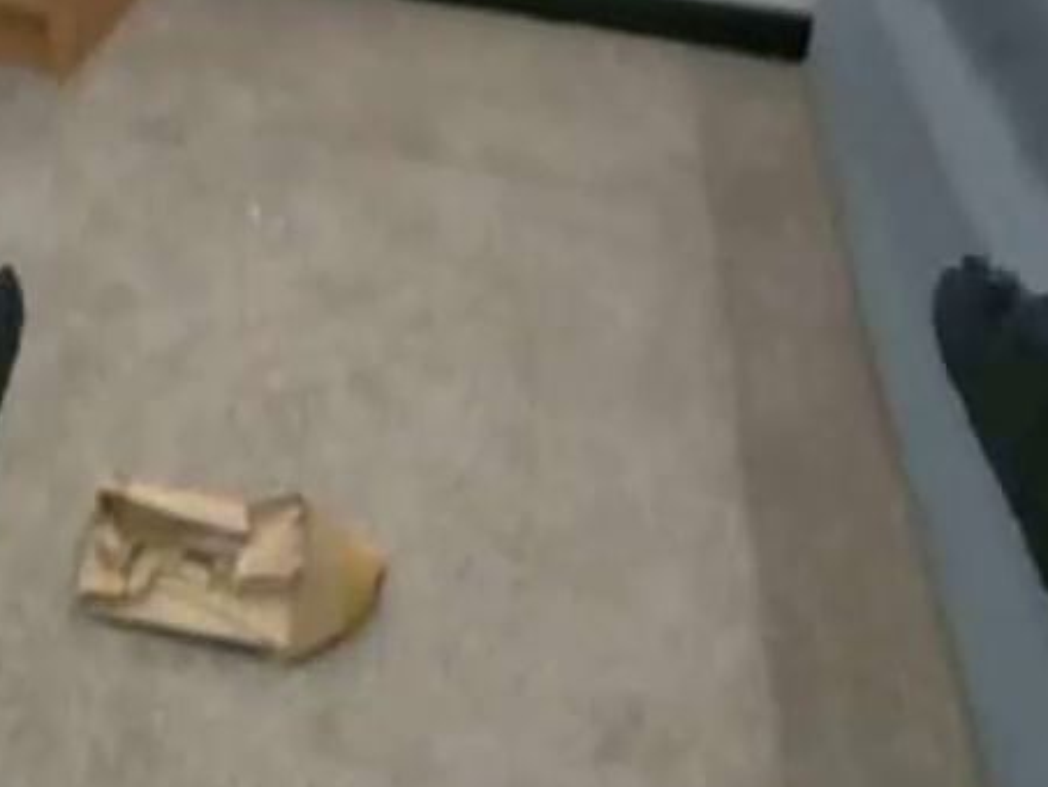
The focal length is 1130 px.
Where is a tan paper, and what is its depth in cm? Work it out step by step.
Pixel: (264, 577)
Endpoints: (87, 531), (376, 597)
Size in the image = √((376 - 87)² + (597 - 531)²) = 296 px
Real size ≈ 17.5 cm
Distance = focal length · real size / size in the image = 1130 · 17.5 / 296 = 66.8 cm
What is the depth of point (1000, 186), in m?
0.658
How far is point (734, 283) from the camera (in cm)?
102.1
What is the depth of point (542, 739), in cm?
64.8
